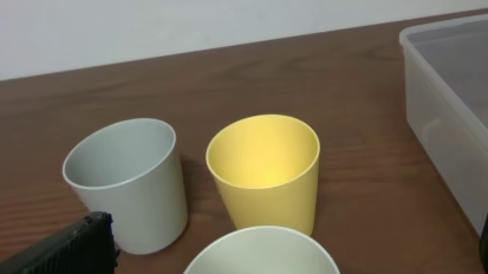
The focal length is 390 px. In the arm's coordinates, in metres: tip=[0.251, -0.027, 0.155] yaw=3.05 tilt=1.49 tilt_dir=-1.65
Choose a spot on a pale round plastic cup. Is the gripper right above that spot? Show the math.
Pale round plastic cup: at (123, 169)
Going straight down, the gripper lands: below the image
Error right in the image ≈ -0.144 m
Error up in the image ≈ 0.167 m
Image right, in the arm's axes = (cos(yaw), sin(yaw)) = (cos(3.05), sin(3.05)) = (-0.996, 0.091)
Image up, in the arm's axes = (-sin(yaw), cos(yaw)) = (-0.091, -0.996)
Move = error right × image right + error up × image up = -0.144 × (-0.996, 0.091) + 0.167 × (-0.091, -0.996) = (0.128, -0.179) m
Goal = tip + move = (0.251, -0.027) + (0.128, -0.179) = (0.379, -0.206) m
Distance to move = √(0.128² + (-0.179)²) = 0.220 m
Lined up (within 0.02 m)? 0.220 ≥ 0.02, so no
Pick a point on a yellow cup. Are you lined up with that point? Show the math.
Yellow cup: at (261, 154)
Going straight down, the gripper lands: below the image
Error right in the image ≈ -0.032 m
Error up in the image ≈ 0.169 m
Image right, in the arm's axes = (cos(yaw), sin(yaw)) = (cos(3.05), sin(3.05)) = (-0.996, 0.091)
Image up, in the arm's axes = (-sin(yaw), cos(yaw)) = (-0.091, -0.996)
Move = error right × image right + error up × image up = -0.032 × (-0.996, 0.091) + 0.169 × (-0.091, -0.996) = (0.016, -0.171) m
Goal = tip + move = (0.251, -0.027) + (0.016, -0.171) = (0.267, -0.198) m
Distance to move = √(0.016² + (-0.171)²) = 0.172 m
Lined up (within 0.02 m)? 0.172 ≥ 0.02, so no
